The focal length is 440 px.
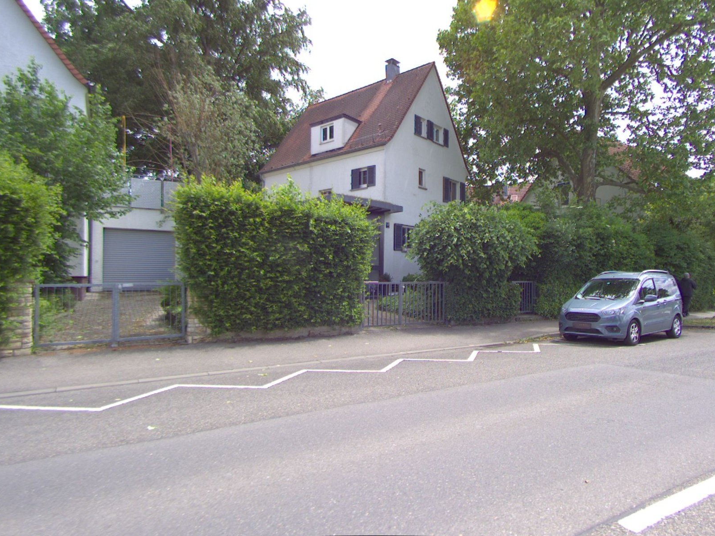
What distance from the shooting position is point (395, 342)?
988 centimetres

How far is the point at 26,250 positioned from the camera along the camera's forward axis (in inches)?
305

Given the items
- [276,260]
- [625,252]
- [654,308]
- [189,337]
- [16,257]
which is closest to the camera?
[16,257]

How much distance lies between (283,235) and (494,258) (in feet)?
20.0

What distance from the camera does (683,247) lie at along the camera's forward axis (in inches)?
720

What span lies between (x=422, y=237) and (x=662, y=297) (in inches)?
253

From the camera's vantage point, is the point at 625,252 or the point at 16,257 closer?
the point at 16,257

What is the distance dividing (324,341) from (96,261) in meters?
11.5

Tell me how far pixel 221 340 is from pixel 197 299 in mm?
960

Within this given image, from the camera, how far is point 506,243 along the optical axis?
12.2m

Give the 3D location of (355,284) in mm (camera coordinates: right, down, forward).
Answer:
(-49, 383, 10805)

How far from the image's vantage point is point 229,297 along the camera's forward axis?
9239mm

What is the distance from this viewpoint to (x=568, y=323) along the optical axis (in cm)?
1052

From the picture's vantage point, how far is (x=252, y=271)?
9379 millimetres

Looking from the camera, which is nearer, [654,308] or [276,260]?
[276,260]

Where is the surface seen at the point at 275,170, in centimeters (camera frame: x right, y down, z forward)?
(-454, -520, 2484)

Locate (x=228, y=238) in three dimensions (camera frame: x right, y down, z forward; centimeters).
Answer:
(-263, -58, 911)

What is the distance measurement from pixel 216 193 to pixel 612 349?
28.7 ft

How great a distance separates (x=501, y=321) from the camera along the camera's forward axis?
1307 cm

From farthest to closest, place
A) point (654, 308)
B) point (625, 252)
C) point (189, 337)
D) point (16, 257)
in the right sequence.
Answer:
1. point (625, 252)
2. point (654, 308)
3. point (189, 337)
4. point (16, 257)

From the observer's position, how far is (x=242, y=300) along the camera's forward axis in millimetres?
9371

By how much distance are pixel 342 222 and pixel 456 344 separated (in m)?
3.78
